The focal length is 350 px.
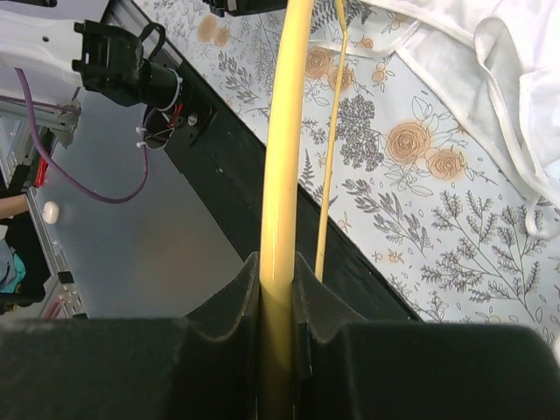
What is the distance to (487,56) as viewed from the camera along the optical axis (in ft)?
0.884

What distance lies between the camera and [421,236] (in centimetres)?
31.7

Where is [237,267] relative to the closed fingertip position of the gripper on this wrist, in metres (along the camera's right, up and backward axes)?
(-0.054, -0.050, -0.298)

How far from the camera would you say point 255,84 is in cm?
44.6

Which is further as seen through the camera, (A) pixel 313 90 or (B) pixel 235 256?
(B) pixel 235 256

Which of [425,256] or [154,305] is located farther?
[154,305]

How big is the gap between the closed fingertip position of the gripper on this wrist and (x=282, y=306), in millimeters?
51

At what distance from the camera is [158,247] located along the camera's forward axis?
0.550 meters

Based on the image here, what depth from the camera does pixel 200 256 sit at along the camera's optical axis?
0.490 m

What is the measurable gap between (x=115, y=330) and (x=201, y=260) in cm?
46.7

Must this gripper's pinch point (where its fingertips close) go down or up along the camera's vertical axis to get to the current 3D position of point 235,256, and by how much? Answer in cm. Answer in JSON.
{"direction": "down", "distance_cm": 3.7}

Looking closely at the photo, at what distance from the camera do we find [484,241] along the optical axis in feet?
0.941

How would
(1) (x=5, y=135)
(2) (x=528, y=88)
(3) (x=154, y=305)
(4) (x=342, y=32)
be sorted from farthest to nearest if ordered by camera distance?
(1) (x=5, y=135) → (3) (x=154, y=305) → (4) (x=342, y=32) → (2) (x=528, y=88)

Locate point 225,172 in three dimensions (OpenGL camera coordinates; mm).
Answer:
(-75, 56, -470)

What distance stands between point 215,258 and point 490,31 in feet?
1.259

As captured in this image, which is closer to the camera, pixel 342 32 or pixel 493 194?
pixel 493 194

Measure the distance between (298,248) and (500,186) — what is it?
0.677ft

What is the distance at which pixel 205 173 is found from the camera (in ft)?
1.619

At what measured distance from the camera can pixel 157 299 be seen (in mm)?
544

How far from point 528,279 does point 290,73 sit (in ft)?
0.859

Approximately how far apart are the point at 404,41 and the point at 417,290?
0.239 meters

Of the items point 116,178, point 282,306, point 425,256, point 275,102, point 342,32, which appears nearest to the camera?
point 282,306

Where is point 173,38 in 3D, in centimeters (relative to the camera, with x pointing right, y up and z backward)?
(-17.4, 28.5, -55.5)

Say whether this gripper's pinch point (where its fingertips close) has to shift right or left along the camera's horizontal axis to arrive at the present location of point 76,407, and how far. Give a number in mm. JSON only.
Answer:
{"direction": "left", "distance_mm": 16}

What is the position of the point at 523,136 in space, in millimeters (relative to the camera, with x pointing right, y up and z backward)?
(182, 58, -254)

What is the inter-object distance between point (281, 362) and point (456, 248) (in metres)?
0.256

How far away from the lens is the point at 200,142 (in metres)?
0.503
